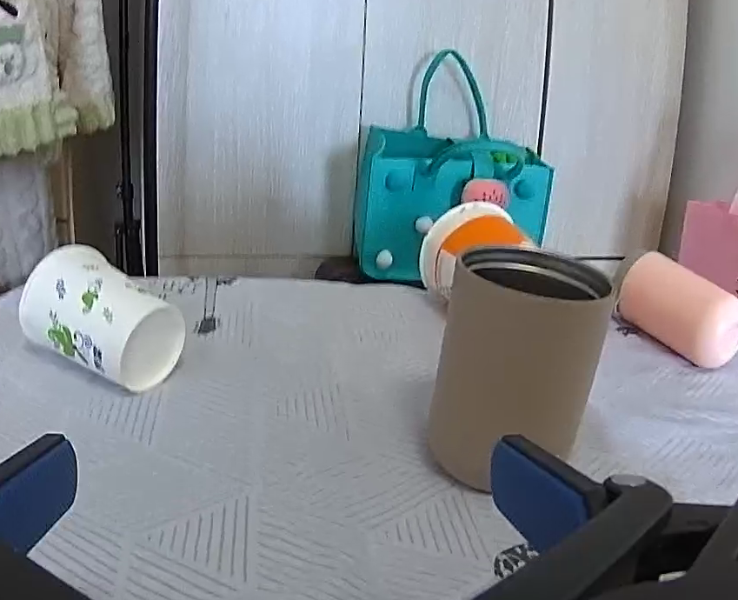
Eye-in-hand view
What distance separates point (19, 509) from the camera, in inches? 4.0 in
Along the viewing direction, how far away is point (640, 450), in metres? 0.341 m
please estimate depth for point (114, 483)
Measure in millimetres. 271 mm
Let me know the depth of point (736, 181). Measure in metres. 1.102 m
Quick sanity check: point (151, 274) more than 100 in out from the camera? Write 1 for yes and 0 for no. 0
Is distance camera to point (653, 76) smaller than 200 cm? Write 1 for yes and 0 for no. 1
